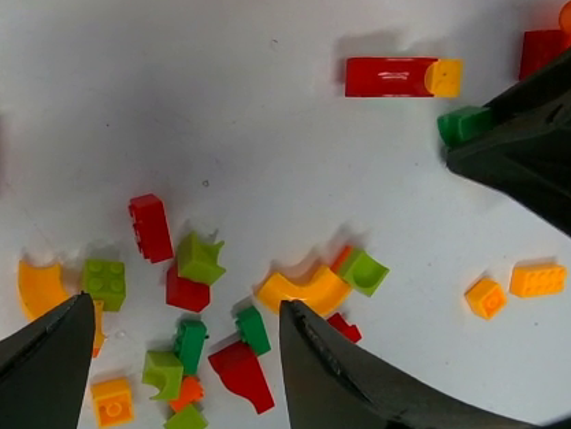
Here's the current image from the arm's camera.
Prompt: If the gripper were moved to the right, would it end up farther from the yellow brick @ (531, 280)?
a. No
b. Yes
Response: a. No

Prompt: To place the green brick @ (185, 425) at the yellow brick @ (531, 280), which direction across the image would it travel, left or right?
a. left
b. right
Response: b. right

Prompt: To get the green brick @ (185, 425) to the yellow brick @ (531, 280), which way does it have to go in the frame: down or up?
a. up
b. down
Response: a. up

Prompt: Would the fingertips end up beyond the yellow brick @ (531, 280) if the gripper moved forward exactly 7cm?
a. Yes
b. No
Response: b. No

